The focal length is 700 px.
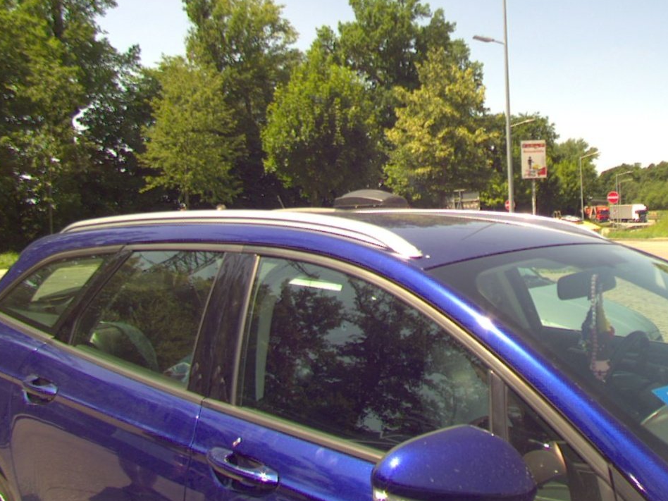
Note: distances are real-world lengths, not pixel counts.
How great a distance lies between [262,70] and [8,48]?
20.8 metres

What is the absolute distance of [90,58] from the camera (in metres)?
37.6

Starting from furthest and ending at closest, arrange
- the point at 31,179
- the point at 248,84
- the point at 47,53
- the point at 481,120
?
the point at 248,84
the point at 47,53
the point at 31,179
the point at 481,120

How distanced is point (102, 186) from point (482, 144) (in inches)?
879

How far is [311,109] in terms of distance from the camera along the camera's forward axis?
35.0 m

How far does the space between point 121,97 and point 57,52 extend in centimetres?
841

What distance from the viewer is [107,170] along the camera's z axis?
131ft

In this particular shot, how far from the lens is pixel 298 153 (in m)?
34.7

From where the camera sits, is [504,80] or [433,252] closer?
[433,252]

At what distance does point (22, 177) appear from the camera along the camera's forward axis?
102ft

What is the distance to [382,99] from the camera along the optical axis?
68285 mm

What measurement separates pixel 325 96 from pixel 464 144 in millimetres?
13058

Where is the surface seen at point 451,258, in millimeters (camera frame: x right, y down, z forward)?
(436, 27, 2555)

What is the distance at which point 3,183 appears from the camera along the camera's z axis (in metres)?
28.7

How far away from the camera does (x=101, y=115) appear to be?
3978 centimetres

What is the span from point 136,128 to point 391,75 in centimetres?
3561

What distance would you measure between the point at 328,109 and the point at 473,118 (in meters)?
12.4

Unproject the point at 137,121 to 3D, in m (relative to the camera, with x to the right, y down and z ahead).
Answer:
(-10.87, -7.04, 40.16)

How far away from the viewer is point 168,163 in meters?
34.1

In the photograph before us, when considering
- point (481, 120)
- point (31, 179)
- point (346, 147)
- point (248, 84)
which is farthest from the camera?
point (248, 84)

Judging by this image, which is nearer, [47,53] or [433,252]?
[433,252]

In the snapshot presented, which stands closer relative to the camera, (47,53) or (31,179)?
(31,179)

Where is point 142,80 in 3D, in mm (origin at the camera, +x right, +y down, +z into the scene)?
(-12881, -11291, 48831)
